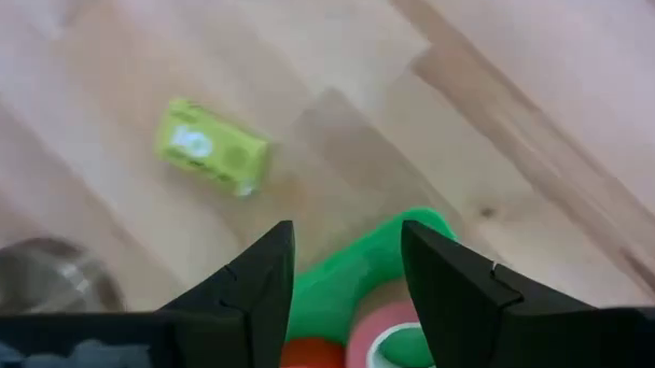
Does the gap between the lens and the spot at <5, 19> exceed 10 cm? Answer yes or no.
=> yes
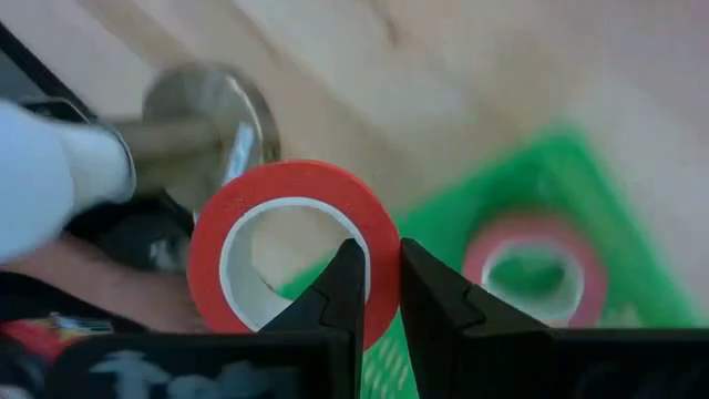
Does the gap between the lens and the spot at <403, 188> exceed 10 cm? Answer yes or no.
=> yes
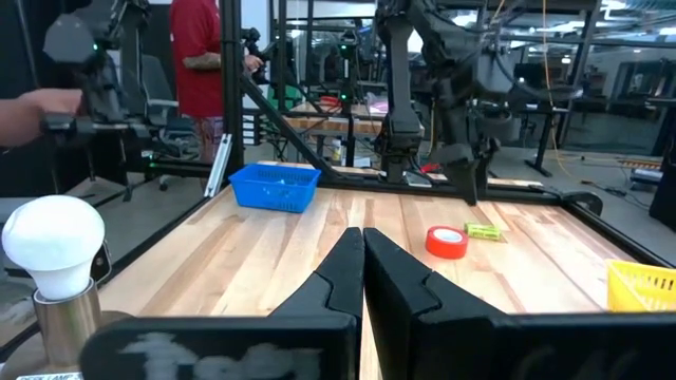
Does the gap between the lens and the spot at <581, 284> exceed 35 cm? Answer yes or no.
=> yes
